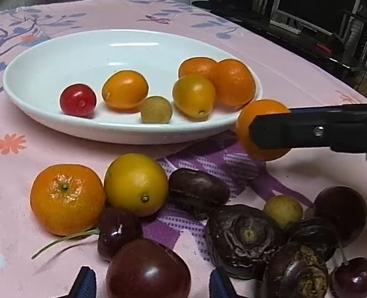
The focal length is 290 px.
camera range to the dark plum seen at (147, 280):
105 millimeters
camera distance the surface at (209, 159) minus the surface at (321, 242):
75 millimeters
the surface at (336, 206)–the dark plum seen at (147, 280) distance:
131 millimeters
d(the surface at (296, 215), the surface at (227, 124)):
81 millimeters
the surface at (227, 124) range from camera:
209 millimeters
